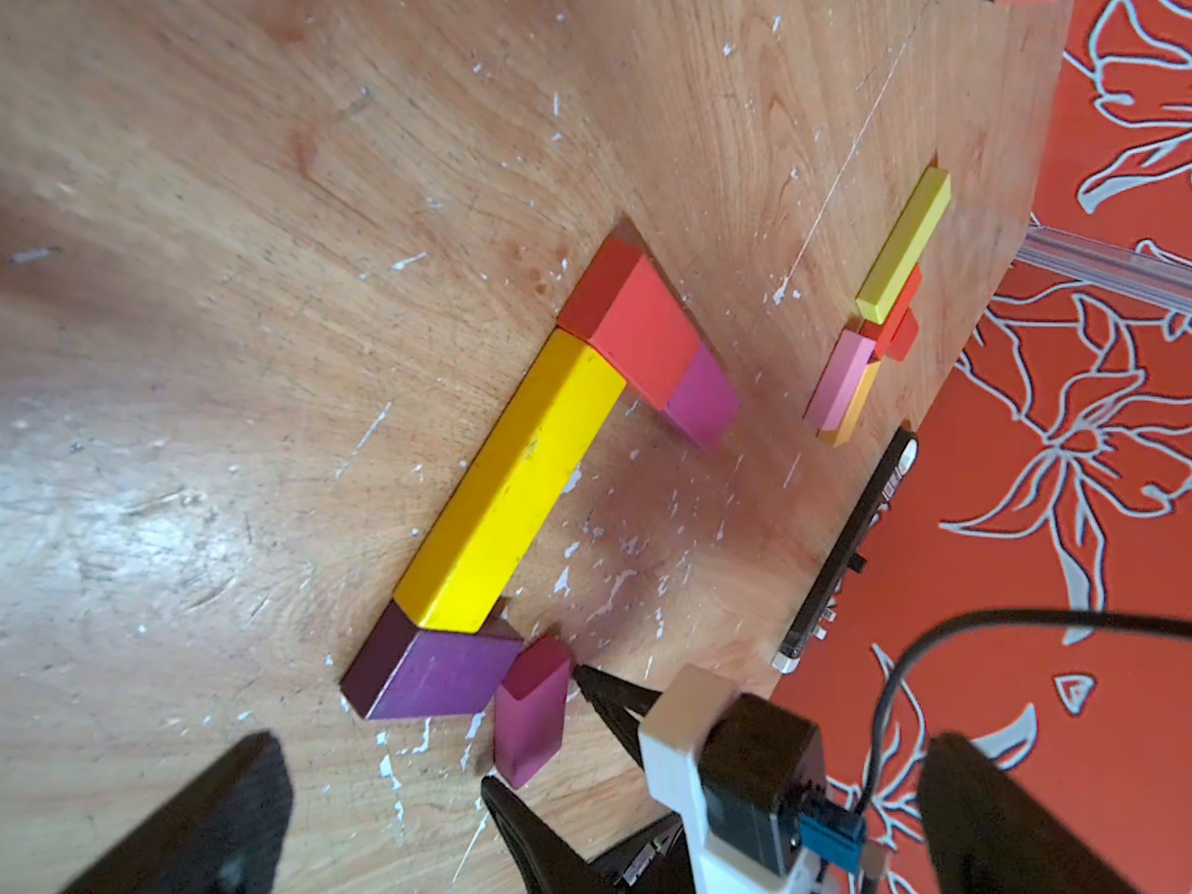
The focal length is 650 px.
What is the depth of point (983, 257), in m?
0.639
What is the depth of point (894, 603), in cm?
80.0
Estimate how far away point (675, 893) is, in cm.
22.7
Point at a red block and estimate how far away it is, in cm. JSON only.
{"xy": [641, 320], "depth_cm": 20.3}
